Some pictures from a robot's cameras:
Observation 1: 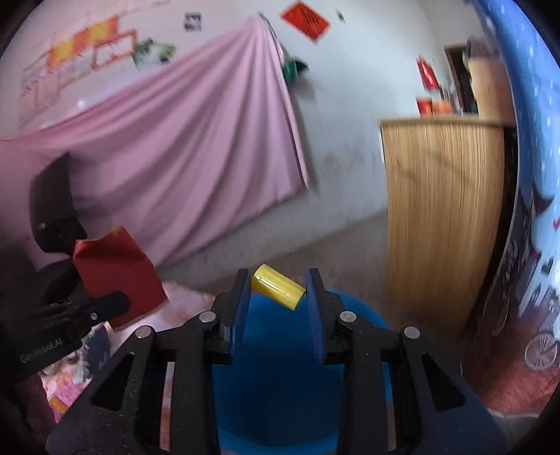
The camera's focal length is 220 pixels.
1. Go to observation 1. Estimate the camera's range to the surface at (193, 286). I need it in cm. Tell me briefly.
Approximately 117.7 centimeters.
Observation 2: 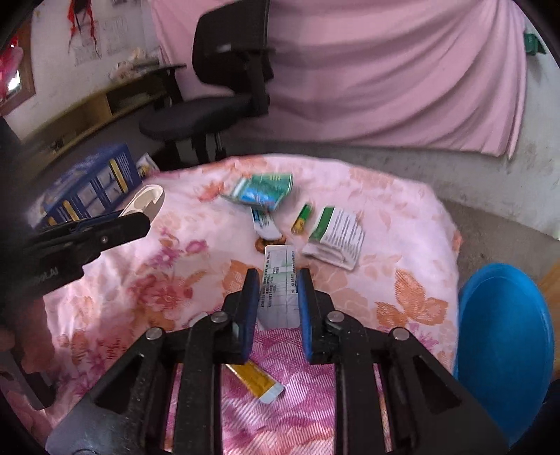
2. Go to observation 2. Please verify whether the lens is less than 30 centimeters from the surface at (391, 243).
yes
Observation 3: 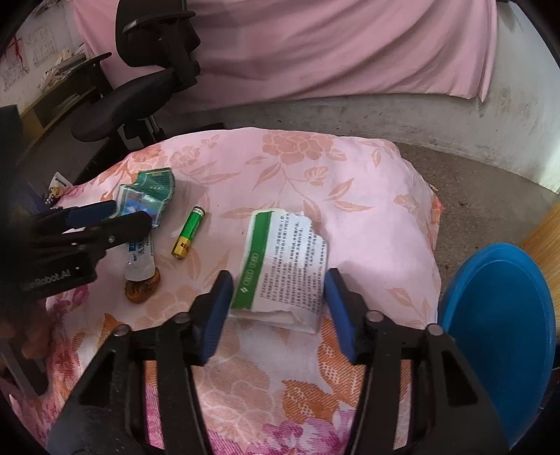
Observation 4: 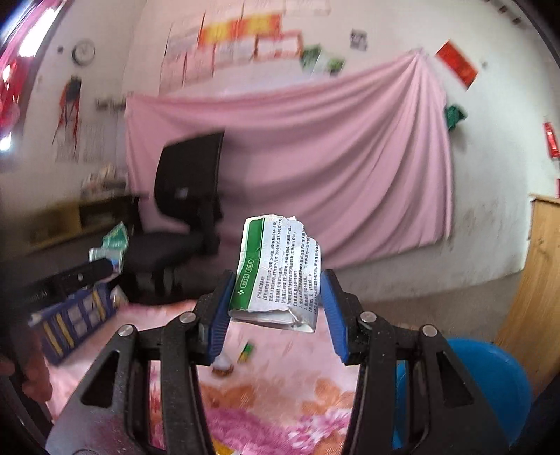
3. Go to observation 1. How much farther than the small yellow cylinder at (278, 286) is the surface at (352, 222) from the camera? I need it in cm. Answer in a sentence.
My estimate is 143.2 centimeters.
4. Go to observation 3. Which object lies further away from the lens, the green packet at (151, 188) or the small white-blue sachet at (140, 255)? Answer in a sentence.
The farther one is the green packet.
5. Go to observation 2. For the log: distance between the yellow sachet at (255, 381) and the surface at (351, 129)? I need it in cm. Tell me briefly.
Around 99.3 centimeters.
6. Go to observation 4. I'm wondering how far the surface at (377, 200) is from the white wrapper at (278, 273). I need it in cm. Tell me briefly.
Estimated: 99.2 centimeters.
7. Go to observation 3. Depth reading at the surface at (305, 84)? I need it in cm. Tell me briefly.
72.8 centimeters, roughly.
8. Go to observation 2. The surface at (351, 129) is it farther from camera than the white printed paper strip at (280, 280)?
yes
